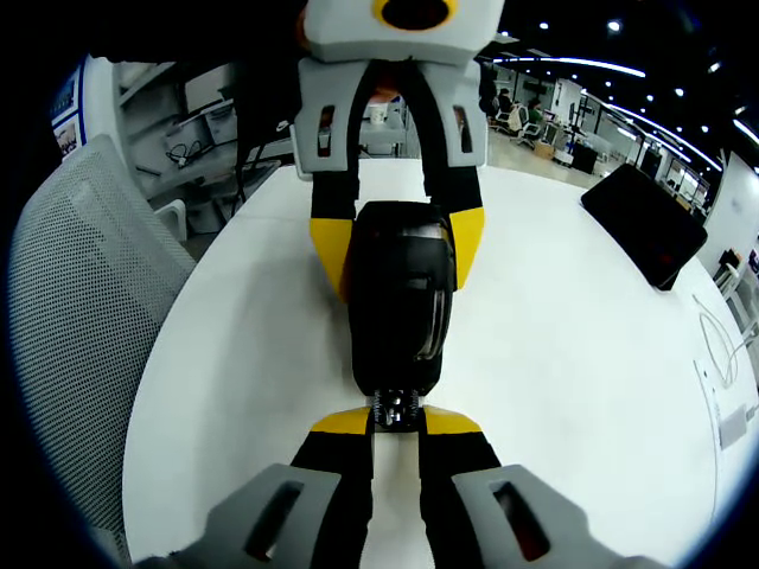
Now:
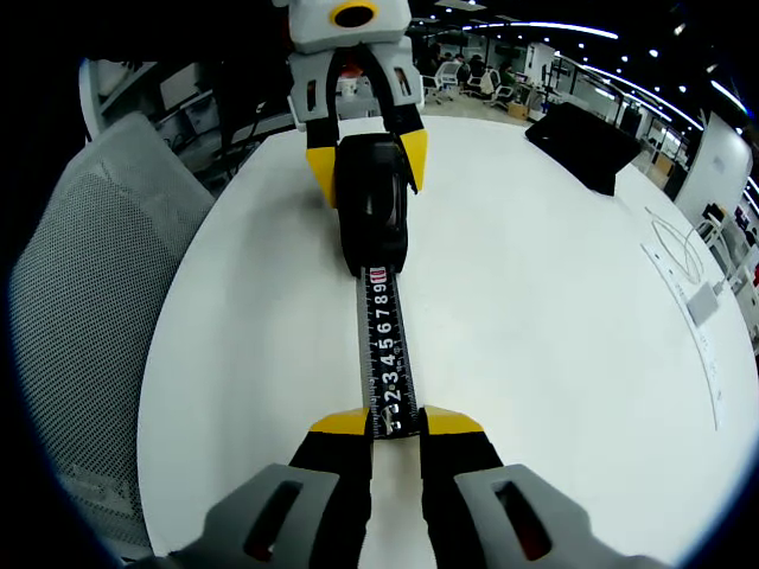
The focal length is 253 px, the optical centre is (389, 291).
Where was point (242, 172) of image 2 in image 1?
[234, 221]
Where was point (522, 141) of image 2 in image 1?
[575, 207]
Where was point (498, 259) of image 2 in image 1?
[561, 444]
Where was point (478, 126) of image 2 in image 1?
[527, 183]
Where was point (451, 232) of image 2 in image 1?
[510, 404]
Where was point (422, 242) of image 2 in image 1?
hidden
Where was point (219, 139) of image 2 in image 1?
[235, 154]
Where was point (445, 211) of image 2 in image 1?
[504, 357]
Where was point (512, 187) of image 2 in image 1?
[581, 299]
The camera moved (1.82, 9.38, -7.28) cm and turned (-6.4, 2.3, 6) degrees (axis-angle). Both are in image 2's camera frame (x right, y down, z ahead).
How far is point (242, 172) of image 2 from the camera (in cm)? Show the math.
Same point in image 1: (234, 221)
Lens distortion: too large to triangulate
Estimated depth ≈ 32.1 cm
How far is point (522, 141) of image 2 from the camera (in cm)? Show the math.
Same point in image 1: (575, 207)
Lens distortion: too large to triangulate
Estimated depth ≈ 38.6 cm
